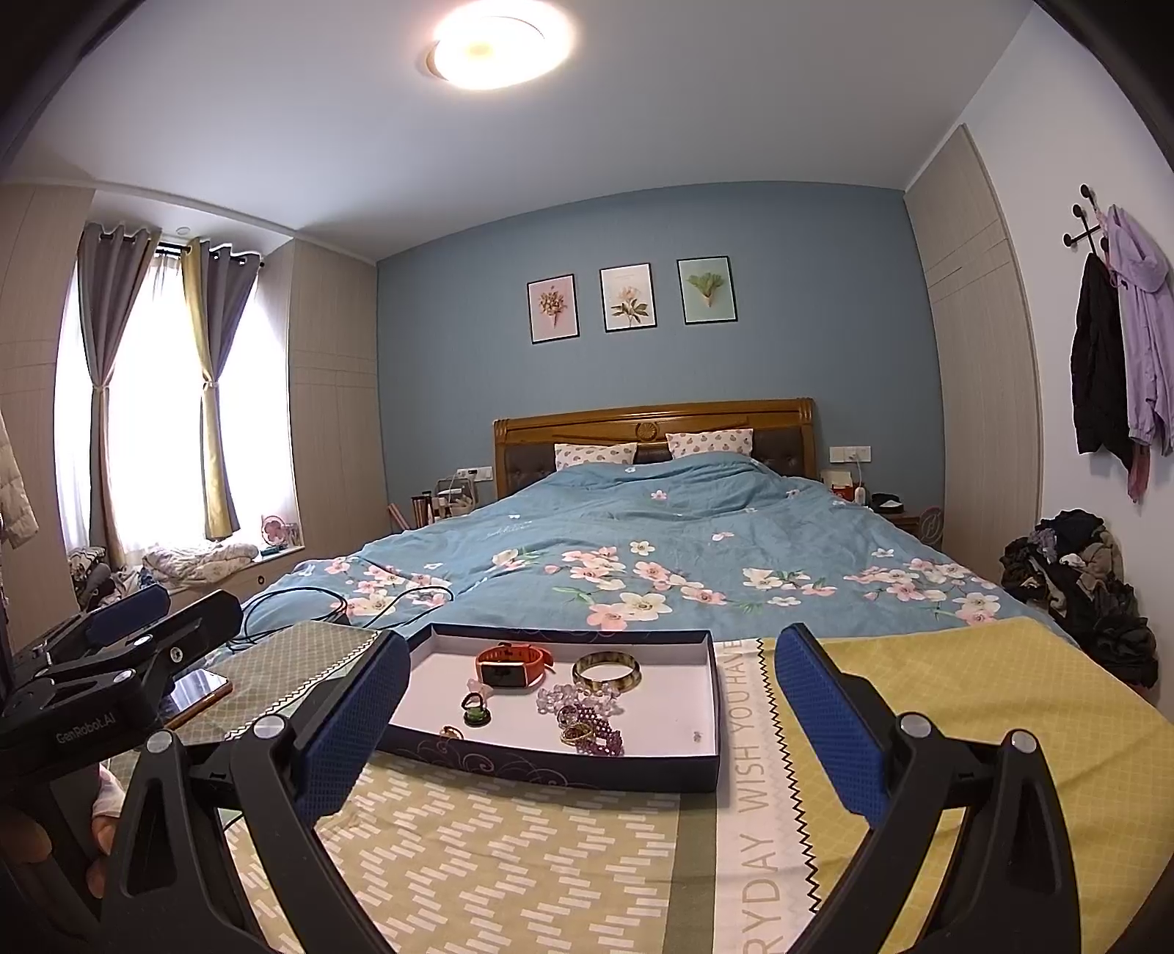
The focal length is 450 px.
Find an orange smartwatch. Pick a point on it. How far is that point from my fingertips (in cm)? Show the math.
Where the fingertips would meet: at (592, 632), depth ≈ 12.9 cm
Orange smartwatch: at (511, 666), depth ≈ 37.7 cm
Forward = object depth - fingertip depth = 37.7 - 12.9 = 24.8 cm
Right of the fingertips ≈ -6.9 cm
Down from the fingertips ≈ 10.3 cm
Straight-line distance = sqrt(forward^2 + right^2 + down^2) = sqrt(24.8^2 + (-6.9)^2 + 10.3^2) = 27.7 cm
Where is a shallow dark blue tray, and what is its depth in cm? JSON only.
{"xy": [557, 767], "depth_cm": 24.9}
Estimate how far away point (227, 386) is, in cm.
193.9
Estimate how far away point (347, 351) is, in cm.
255.7
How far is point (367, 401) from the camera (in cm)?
278.2
